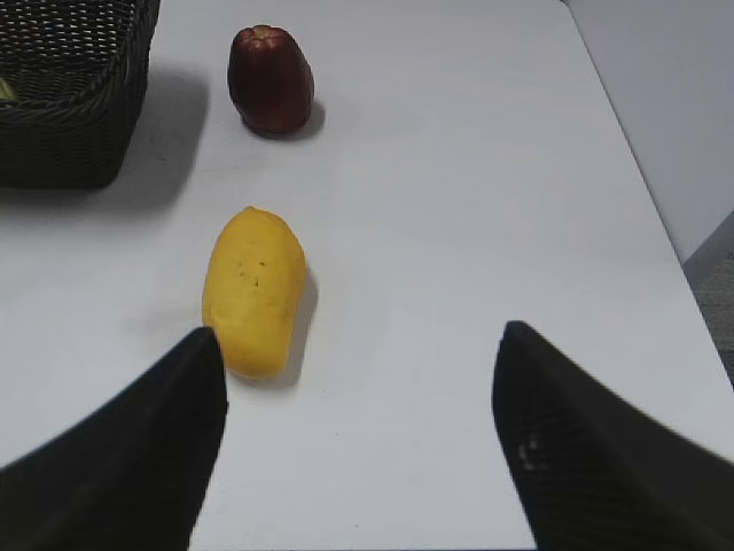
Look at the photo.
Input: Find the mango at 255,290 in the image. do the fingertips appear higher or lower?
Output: lower
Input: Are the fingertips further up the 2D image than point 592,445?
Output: yes
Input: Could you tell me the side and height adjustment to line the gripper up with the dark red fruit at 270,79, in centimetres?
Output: left by 7 centimetres and up by 1 centimetre
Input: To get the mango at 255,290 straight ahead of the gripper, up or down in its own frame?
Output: down
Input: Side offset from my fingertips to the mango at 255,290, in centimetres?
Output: left by 6 centimetres
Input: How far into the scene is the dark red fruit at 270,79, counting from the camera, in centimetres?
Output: 47 centimetres
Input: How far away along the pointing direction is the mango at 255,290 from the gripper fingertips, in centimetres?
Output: 21 centimetres
